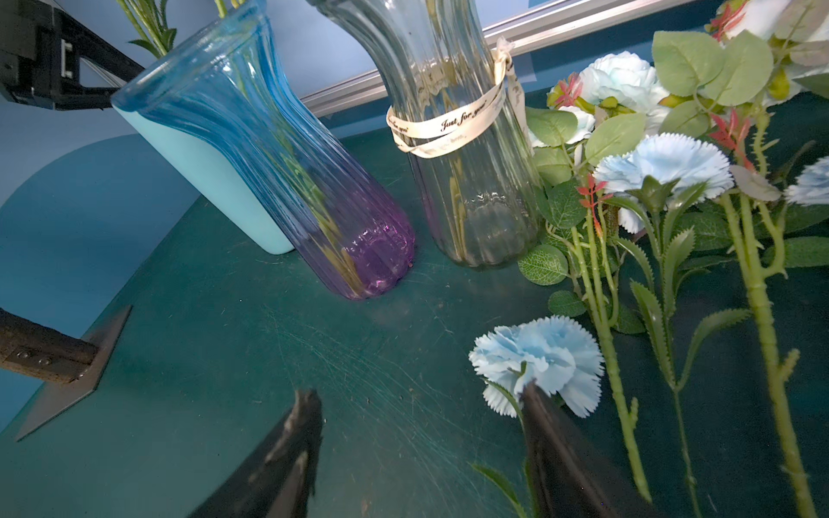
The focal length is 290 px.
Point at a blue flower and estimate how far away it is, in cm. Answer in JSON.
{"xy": [551, 344], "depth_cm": 16.4}
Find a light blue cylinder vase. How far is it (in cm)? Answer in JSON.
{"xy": [191, 155], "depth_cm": 29.6}
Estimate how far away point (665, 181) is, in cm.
19.4
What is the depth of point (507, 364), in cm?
17.3
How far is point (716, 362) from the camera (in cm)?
16.9
